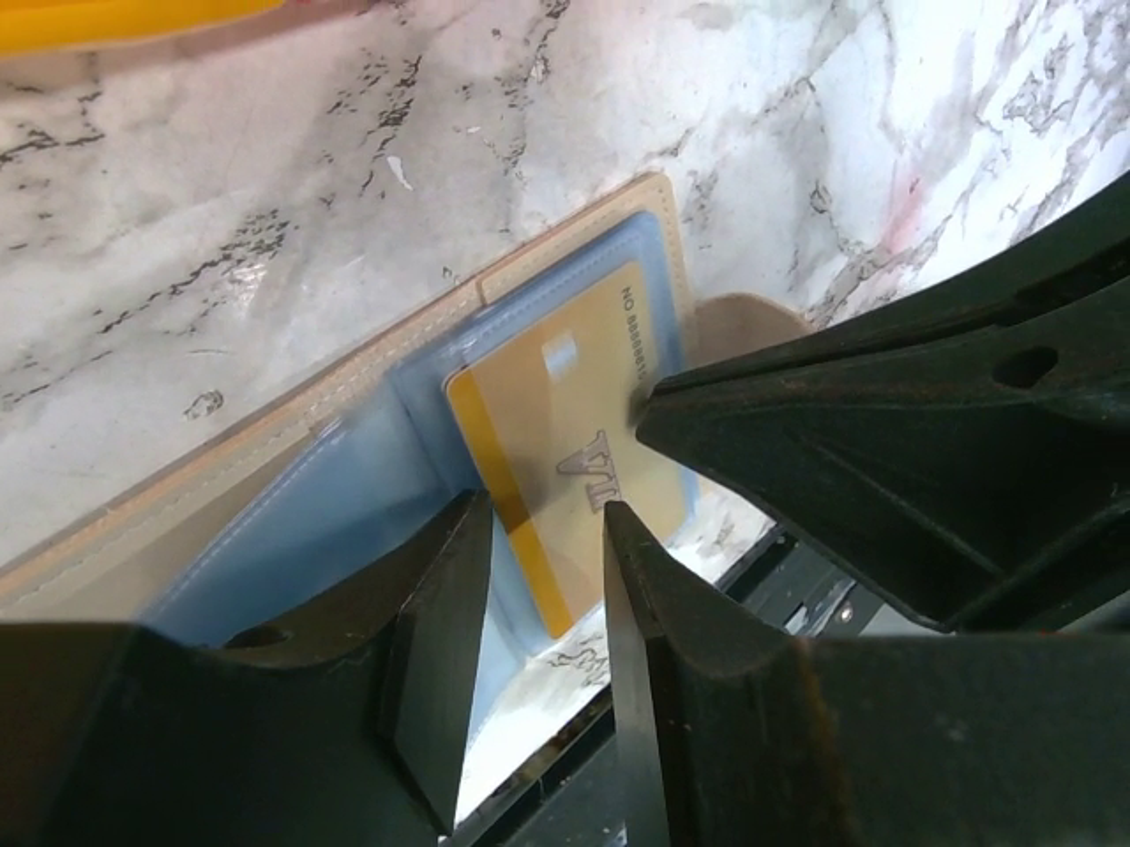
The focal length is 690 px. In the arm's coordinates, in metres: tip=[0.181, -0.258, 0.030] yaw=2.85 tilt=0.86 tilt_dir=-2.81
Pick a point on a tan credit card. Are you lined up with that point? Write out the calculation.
Tan credit card: at (542, 406)
Where the gripper would land if it went straight down: (510, 502)
Offset right in the picture: about 0.009 m
Offset up in the picture: about 0.021 m
Picture right, in the arm's axes = (cos(yaw), sin(yaw)) = (cos(2.85), sin(2.85)) = (-0.958, 0.287)
Picture up, in the arm's axes = (-sin(yaw), cos(yaw)) = (-0.287, -0.958)
Move = offset right * picture right + offset up * picture up = 0.009 * (-0.958, 0.287) + 0.021 * (-0.287, -0.958) = (-0.015, -0.018) m
New position = tip + move = (0.181, -0.258) + (-0.015, -0.018) = (0.166, -0.276) m
Length of the move = sqrt((-0.015)^2 + (-0.018)^2) = 0.023 m
Lined up (within 0.02 m)? 0.023 >= 0.02, so no
